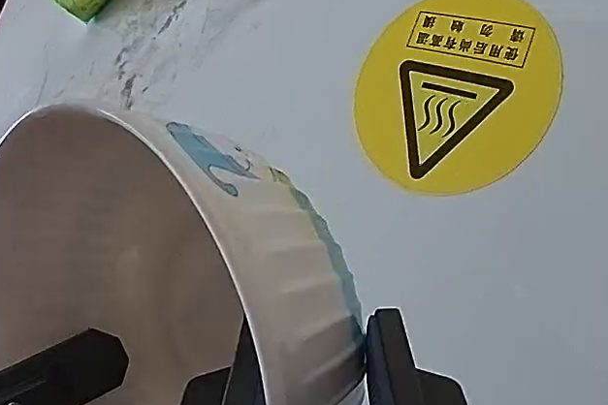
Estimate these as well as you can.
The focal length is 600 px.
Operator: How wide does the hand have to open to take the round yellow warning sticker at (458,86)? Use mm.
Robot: It measures about 95 mm.
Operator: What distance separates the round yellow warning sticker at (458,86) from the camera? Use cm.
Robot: Approximately 24.4 cm.
